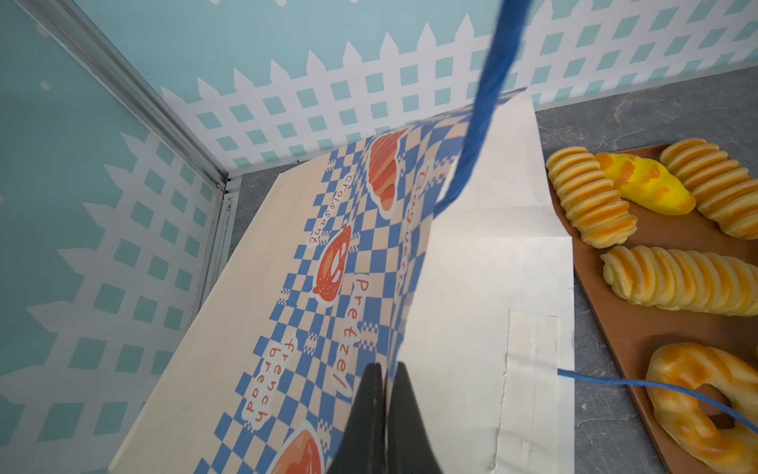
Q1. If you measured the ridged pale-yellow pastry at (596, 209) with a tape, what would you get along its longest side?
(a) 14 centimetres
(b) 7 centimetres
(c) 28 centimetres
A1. a

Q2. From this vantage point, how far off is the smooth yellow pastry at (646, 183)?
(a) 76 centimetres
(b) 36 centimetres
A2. b

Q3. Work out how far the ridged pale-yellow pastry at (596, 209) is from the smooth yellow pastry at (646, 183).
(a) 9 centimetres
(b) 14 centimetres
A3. a

